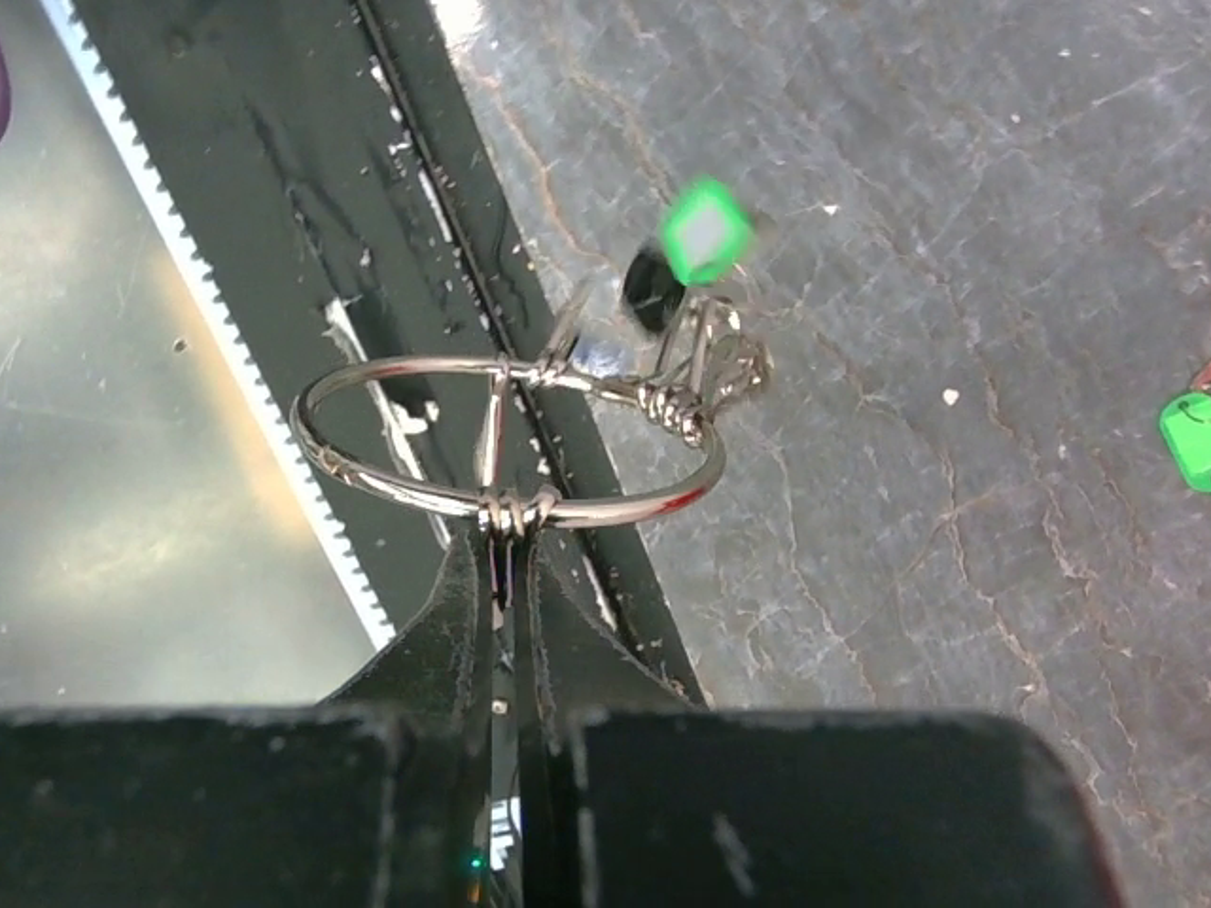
Spin the picture half a turn in its own plane. Which side of the green tag at (706, 231) is the green key at (1196, 430) on then, right or left?
(A) right (B) left
-> B
If the photo were rotated 180 degrees, would the green tag at (706, 231) be to the left or right of the green key at (1196, 430)?
(A) right (B) left
-> A
